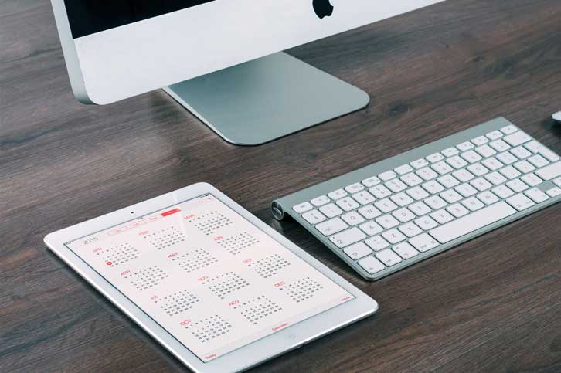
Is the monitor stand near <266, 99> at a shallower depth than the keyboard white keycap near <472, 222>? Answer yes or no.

no

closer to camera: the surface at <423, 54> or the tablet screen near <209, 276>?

tablet screen near <209, 276>

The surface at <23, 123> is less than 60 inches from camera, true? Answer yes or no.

yes

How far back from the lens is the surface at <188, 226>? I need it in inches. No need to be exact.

40

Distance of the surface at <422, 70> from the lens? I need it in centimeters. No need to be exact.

131

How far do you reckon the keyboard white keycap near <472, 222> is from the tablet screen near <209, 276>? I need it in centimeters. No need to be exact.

24

